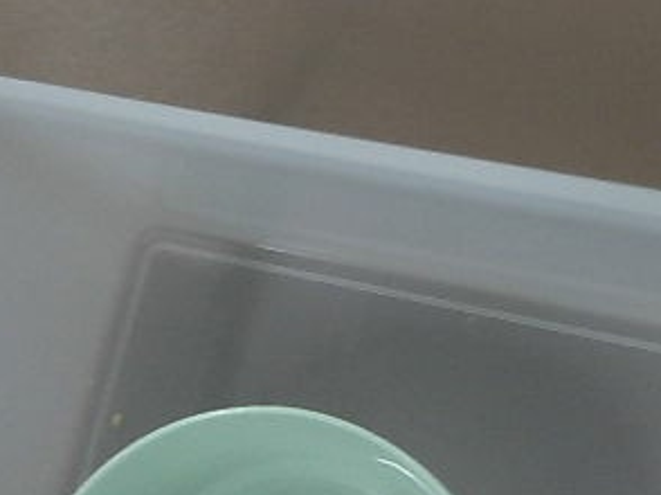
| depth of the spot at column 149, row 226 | 12 inches |
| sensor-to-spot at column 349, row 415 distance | 11 inches |
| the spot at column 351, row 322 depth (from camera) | 12 inches |
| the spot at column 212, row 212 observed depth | 11 inches |
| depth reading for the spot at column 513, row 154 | 12 inches |
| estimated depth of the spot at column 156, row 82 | 13 inches |
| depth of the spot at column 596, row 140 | 11 inches |
